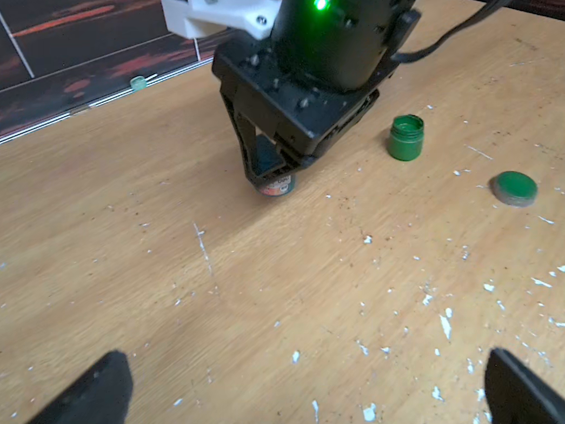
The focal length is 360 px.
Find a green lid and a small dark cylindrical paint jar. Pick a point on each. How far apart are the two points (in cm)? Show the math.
Green lid: at (515, 189), depth ≈ 31.4 cm
Small dark cylindrical paint jar: at (407, 128), depth ≈ 35.9 cm
Gap across the image ≈ 9.6 cm
Depth gap = 35.9 - 31.4 = 4.5 cm
Total distance = √(gap across the image² + depth gap²) = √(9.6² + 4.5²) = 10.6 cm
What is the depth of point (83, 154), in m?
0.405
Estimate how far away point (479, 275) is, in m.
0.268
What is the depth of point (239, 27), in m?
0.208
